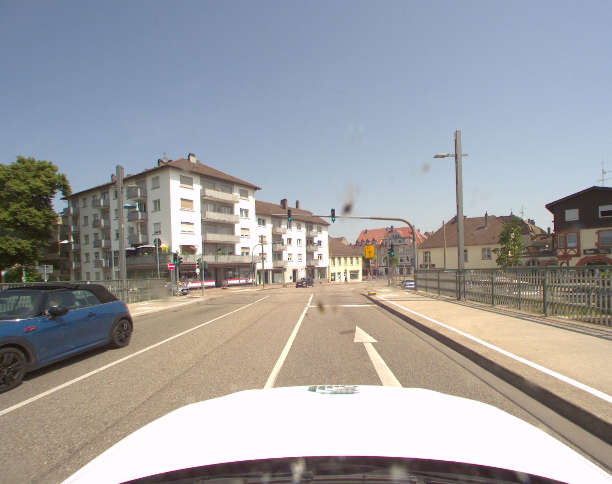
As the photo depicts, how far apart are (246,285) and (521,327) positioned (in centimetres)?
4258

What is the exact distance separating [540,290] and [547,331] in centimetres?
227

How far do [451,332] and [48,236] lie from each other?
55676mm

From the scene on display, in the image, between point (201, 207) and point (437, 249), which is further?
point (437, 249)

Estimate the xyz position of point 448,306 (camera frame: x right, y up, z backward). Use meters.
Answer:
(5.13, -2.29, -10.62)

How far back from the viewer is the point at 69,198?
5383 cm

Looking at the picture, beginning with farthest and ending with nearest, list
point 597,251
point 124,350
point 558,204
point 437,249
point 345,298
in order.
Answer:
point 437,249 → point 558,204 → point 597,251 → point 345,298 → point 124,350

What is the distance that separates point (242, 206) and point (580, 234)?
44.0 m

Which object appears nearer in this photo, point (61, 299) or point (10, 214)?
point (61, 299)

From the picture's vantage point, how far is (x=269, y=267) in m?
52.3

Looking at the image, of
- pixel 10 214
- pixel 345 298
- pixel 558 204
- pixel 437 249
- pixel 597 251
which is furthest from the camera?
pixel 437 249

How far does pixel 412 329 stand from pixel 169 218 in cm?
3645

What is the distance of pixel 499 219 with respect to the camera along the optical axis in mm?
50530

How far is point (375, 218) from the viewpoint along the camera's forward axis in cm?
2183

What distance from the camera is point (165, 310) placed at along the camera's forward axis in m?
14.0

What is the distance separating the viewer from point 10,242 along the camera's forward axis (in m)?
40.8

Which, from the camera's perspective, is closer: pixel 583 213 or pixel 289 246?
pixel 583 213

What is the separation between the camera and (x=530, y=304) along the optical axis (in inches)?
317

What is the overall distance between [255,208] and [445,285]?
3852 centimetres

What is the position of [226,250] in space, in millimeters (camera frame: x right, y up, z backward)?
(-11034, -1318, -44366)

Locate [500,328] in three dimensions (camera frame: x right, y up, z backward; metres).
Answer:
(4.32, -1.89, -6.42)

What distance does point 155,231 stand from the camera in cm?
4044

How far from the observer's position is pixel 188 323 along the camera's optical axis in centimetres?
1011
